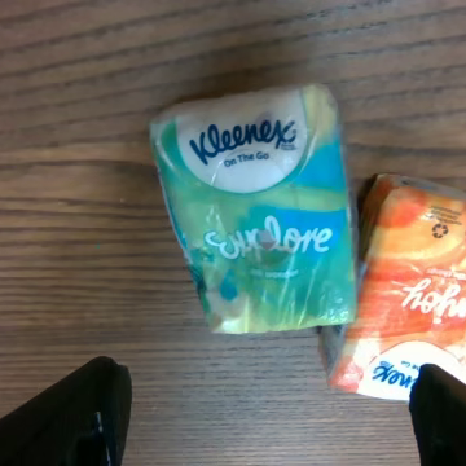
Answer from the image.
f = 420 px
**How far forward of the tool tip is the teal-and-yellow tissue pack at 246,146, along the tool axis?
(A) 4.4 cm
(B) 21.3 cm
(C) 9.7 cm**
(A)

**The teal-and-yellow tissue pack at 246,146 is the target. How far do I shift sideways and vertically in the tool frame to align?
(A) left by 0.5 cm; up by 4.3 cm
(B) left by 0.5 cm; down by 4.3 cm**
(A)

